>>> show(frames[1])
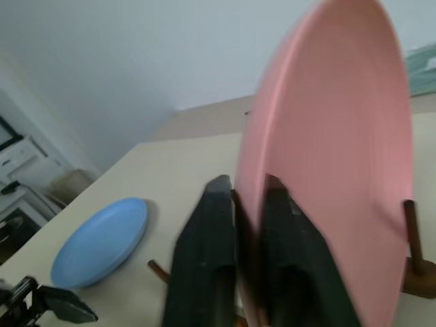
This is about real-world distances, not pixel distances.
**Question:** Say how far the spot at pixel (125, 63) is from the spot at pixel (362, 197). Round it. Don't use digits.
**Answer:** ninety-one centimetres

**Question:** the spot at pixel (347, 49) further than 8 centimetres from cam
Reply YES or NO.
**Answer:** YES

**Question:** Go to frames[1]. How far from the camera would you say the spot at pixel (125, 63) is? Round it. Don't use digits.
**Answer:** ninety-one centimetres

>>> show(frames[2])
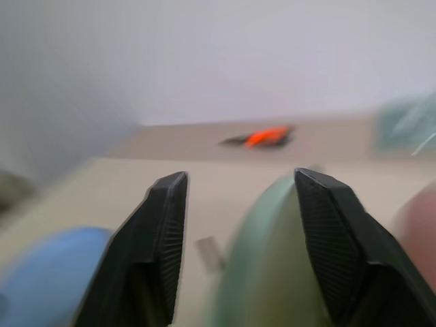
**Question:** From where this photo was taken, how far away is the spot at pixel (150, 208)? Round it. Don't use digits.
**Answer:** seven centimetres

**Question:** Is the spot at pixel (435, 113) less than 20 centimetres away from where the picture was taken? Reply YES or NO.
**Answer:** NO

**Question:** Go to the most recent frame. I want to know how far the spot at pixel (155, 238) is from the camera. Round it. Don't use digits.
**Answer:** six centimetres

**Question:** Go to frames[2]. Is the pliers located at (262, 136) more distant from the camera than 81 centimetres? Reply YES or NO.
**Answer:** NO

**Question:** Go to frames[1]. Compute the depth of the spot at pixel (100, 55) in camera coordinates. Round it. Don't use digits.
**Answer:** ninety-five centimetres

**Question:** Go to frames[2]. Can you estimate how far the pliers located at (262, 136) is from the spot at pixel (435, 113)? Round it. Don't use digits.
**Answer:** twenty-nine centimetres

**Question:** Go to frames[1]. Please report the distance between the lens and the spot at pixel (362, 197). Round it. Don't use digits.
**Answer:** nineteen centimetres

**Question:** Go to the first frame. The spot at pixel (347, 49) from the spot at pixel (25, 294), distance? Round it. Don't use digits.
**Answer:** thirty-two centimetres

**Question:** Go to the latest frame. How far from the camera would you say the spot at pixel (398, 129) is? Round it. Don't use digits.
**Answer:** forty-four centimetres

